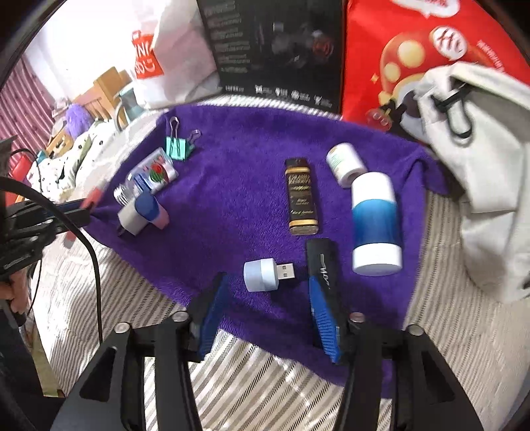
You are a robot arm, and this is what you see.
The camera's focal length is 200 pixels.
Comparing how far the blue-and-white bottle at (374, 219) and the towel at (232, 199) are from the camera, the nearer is the blue-and-white bottle.
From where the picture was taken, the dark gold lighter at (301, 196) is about 0.171 m away.
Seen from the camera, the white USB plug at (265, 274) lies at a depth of 0.134 m.
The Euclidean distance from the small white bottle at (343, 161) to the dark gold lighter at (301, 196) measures 0.049 m.
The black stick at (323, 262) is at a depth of 0.143 m.
